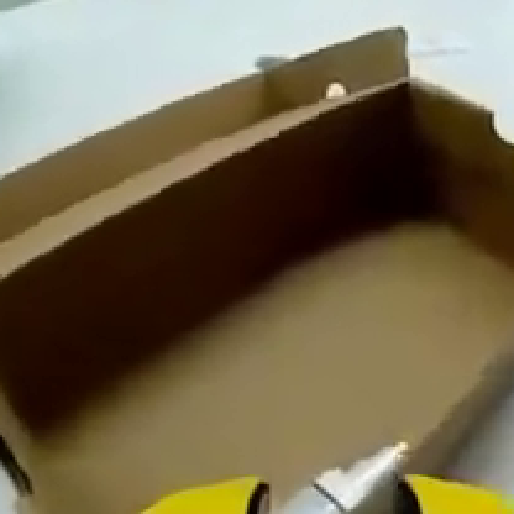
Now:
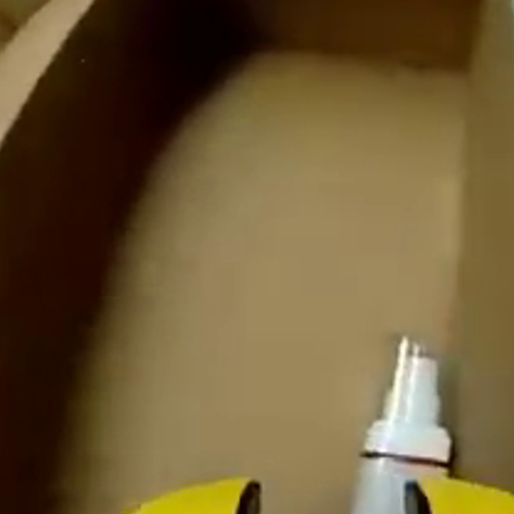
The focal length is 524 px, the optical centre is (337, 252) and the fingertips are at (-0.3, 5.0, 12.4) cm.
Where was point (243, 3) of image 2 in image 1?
[434, 174]
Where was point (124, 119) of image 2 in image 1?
[291, 213]
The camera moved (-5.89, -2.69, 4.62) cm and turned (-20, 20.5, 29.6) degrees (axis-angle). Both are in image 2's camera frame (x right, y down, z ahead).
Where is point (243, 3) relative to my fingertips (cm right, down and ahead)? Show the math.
Match in image 1: (434, 174)
Lens distortion: too large to triangulate
Depth by eye ≈ 23.6 cm
Right of the camera ≈ -4.7 cm
Down from the camera ≈ -12.4 cm
Offset = (right, down, depth) − fingertips = (-4.7, -12.4, 23.6) − (-0.3, 5.0, 12.4) = (-4.4, -17.4, 11.2) cm
Would the fingertips close on that exact spot? no
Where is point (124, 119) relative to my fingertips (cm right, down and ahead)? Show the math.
Match in image 1: (291, 213)
Lens distortion: too large to triangulate
Depth by eye ≈ 20.8 cm
Right of the camera ≈ -9.2 cm
Down from the camera ≈ -5.7 cm
Offset = (right, down, depth) − fingertips = (-9.2, -5.7, 20.8) − (-0.3, 5.0, 12.4) = (-8.9, -10.7, 8.4) cm
Would the fingertips close on that exact spot? no
